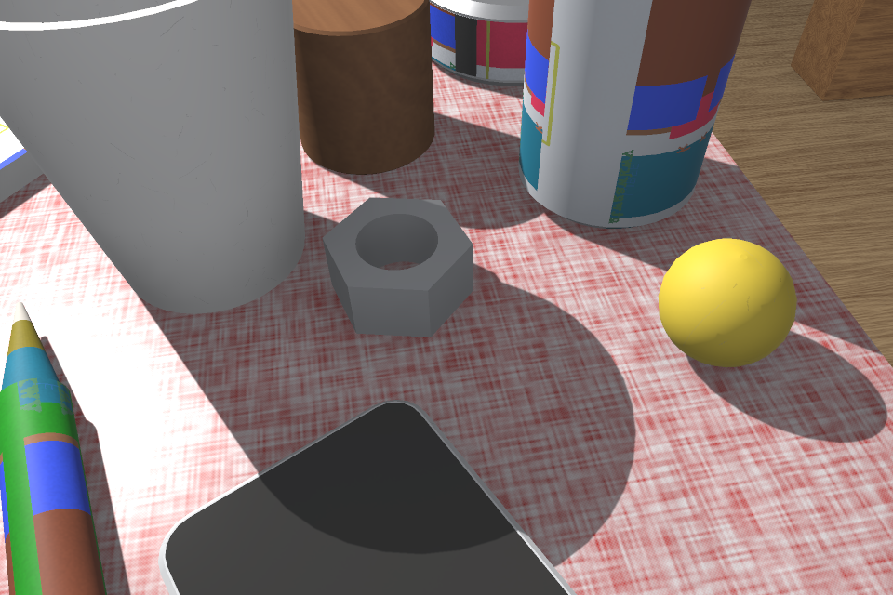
[INFO] how much farther the cylinder at (x=364, y=83) is than the ball at (x=727, y=302): 5.8 cm
[INFO] the nut at (x=399, y=241) z-depth: 22.0 cm
[INFO] point-to-point distance the cylinder at (x=364, y=83)–the surface at (x=24, y=455): 14.6 cm
[INFO] the ball at (x=727, y=302) to the nut at (x=399, y=241) straight line: 9.9 cm
[INFO] the surface at (x=24, y=455) z-depth: 16.2 cm
[INFO] viewer distance to the surface at (x=0, y=205): 25.1 cm
[INFO] nearer to lens (the surface at (x=233, y=199) / the surface at (x=219, y=2)): the surface at (x=219, y=2)
